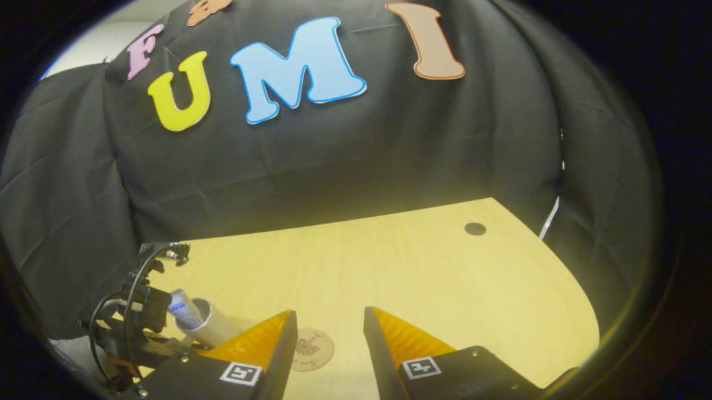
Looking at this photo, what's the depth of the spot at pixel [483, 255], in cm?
37.5 cm
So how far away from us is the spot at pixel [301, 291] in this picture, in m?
0.367 m
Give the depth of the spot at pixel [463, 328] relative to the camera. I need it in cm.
24.0 cm
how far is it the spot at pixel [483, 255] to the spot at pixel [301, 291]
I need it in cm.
36.3 cm
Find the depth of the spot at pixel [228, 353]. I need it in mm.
69 mm
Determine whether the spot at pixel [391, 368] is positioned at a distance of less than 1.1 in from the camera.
No
